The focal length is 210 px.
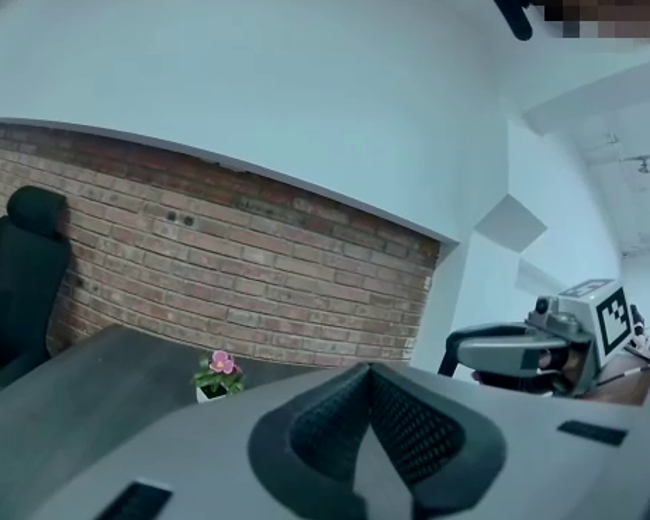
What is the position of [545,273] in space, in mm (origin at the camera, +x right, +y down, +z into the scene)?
(1599, 107, 1057)

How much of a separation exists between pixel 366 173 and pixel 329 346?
70.0 cm

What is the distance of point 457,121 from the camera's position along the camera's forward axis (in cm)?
79.6

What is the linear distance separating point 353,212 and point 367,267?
0.780 feet

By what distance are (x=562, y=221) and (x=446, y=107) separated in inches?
58.02

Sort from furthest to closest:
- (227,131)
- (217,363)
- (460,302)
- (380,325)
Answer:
(380,325), (460,302), (227,131), (217,363)

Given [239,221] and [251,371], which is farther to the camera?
[239,221]

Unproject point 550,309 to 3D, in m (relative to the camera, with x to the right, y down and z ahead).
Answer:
(0.240, 0.057, 0.148)

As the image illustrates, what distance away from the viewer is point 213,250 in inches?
29.92

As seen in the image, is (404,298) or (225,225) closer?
(225,225)

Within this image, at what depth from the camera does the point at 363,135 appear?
0.713 metres

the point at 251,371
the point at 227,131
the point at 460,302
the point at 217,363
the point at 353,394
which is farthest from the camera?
the point at 460,302

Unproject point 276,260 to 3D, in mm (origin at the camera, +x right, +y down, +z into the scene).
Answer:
(-183, 3, 805)

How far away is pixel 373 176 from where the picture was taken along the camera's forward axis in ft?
2.380

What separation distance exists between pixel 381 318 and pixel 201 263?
75.8 cm

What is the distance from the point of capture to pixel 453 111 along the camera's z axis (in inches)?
31.19

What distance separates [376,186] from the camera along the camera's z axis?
2.392ft

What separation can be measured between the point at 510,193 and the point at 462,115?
0.519 metres

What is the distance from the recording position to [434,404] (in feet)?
0.186

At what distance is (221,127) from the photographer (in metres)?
0.621

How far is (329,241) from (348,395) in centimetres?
77.3

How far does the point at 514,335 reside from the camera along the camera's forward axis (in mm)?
171

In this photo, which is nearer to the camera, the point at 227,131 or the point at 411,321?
the point at 227,131
